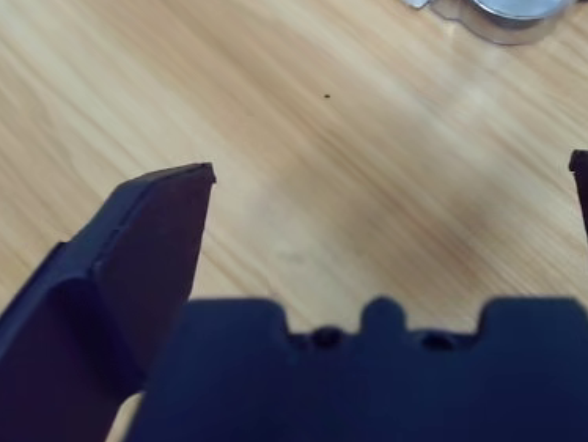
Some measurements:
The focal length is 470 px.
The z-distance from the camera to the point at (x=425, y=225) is 23.5 cm.
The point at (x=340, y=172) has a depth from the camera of 25.0 cm.
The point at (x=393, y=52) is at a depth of 25.7 cm.
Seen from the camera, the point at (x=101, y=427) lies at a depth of 8.7 cm.
